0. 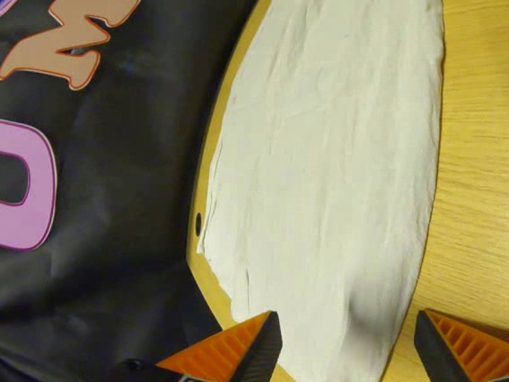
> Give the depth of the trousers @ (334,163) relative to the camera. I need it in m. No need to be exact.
0.22 m
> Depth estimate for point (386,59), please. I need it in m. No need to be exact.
0.17 m
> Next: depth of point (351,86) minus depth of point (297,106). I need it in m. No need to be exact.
-0.08 m
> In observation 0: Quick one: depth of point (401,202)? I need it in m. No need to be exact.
0.15 m
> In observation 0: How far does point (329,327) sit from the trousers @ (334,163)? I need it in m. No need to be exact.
0.15 m
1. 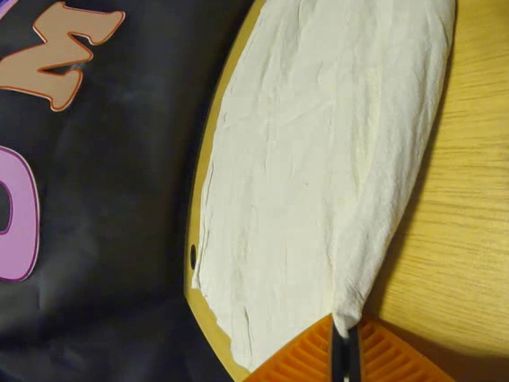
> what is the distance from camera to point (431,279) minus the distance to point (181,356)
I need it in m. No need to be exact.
-0.46 m
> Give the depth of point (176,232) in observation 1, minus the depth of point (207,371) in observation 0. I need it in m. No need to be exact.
0.57 m
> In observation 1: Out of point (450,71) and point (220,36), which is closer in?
point (450,71)
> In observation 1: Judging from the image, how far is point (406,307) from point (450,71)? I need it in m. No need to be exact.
0.12 m
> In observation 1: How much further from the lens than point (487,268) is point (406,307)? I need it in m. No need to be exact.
0.03 m
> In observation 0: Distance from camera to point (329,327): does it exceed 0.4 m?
no
